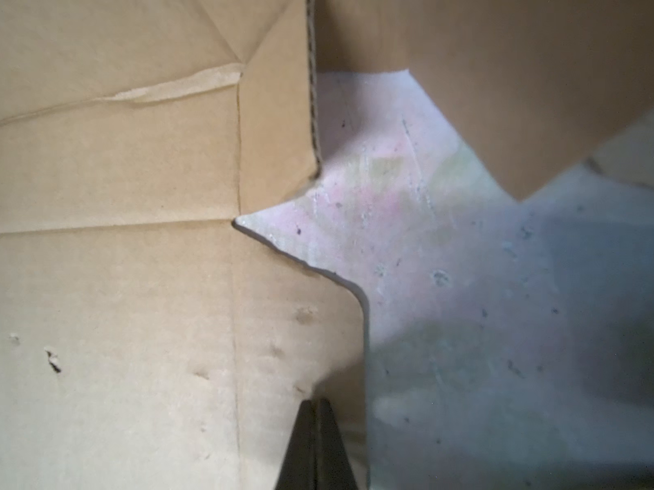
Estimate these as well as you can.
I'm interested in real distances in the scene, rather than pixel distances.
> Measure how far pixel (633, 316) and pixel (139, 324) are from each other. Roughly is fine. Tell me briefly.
The Euclidean distance from pixel (633, 316) to pixel (139, 324) measures 17 cm.
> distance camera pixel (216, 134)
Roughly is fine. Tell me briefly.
From the lens, pixel (216, 134) is about 10 cm away.
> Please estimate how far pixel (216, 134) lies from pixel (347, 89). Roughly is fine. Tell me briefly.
The 3D distance between pixel (216, 134) and pixel (347, 89) comes to 5 cm.
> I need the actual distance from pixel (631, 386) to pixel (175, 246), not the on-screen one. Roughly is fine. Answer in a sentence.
A straight line from pixel (631, 386) to pixel (175, 246) would be 15 cm long.
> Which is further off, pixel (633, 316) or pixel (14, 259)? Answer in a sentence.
Of pixel (633, 316) and pixel (14, 259), the more distant from the viewpoint is pixel (14, 259).
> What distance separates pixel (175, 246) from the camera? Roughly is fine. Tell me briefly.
The depth of pixel (175, 246) is 11 cm.
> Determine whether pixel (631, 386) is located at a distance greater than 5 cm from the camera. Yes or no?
yes
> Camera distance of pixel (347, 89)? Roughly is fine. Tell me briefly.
Pixel (347, 89) appears at a camera distance of 9 cm.
